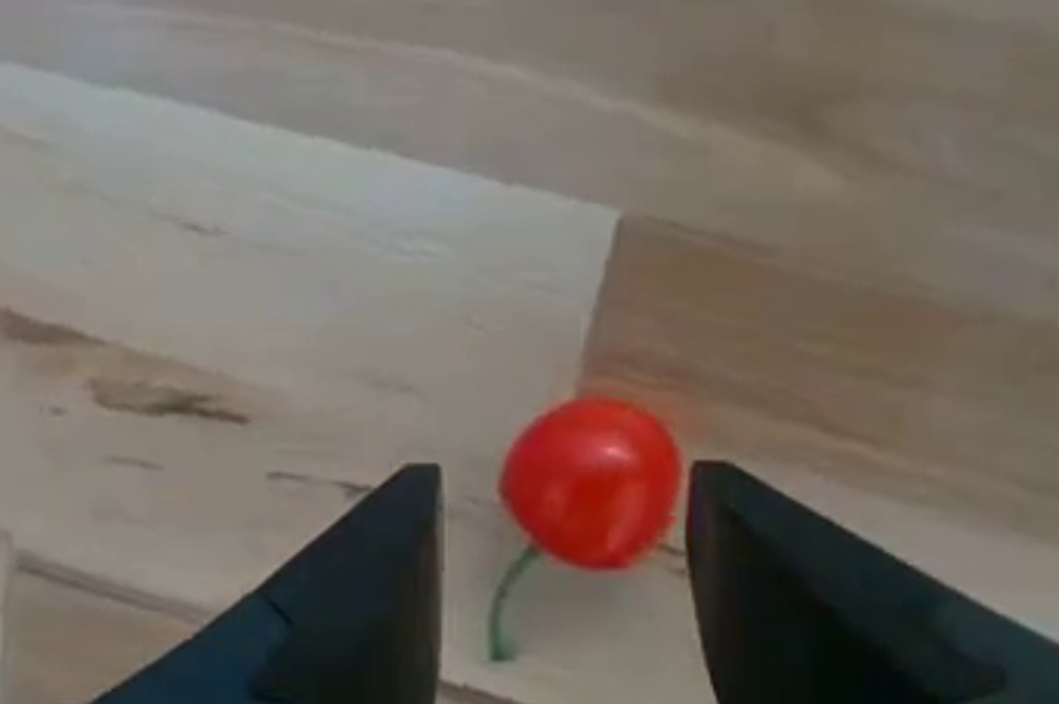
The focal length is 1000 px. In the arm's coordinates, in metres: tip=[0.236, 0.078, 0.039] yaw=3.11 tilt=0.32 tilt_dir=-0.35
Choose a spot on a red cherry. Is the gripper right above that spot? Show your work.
Red cherry: at (588, 483)
Going straight down, the gripper lands at: (658, 355)
Gap right in the picture ~ -0.006 m
Gap up in the picture ~ -0.014 m
Picture right, in the arm's axes = (cos(yaw), sin(yaw)) = (cos(3.11), sin(3.11)) = (-1.000, 0.032)
Picture up, in the arm's axes = (-sin(yaw), cos(yaw)) = (-0.032, -1.000)
Move = gap right * picture right + gap up * picture up = -0.006 * (-1.000, 0.032) + (-0.014) * (-0.032, -1.000) = (0.006, 0.014) m
Target = tip + move = (0.236, 0.078) + (0.006, 0.014) = (0.242, 0.092) m
Length of the move = sqrt(0.006**2 + 0.014**2) = 0.015 m
Lined up (within 0.02 m)? 0.015 < 0.02, so yes
